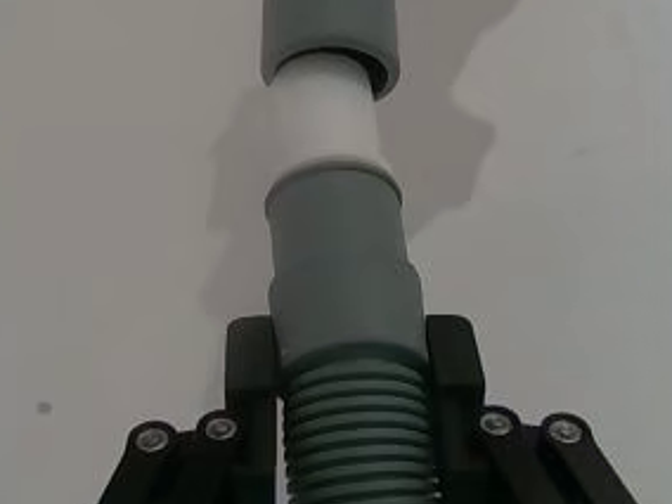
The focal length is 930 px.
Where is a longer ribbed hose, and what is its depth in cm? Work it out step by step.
Location: (358, 441)
Edge pixels: (288, 457), (432, 446)
Size in the image = sqrt((432 - 288)^2 + (457 - 446)^2) = 144 px
Physical size: about 2.2 cm
Distance = focal length * physical size / size in the image = 930 * 2.2 / 144 = 14.2 cm
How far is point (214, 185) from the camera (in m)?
0.299
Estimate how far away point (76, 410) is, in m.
0.265
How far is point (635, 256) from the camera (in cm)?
26.0
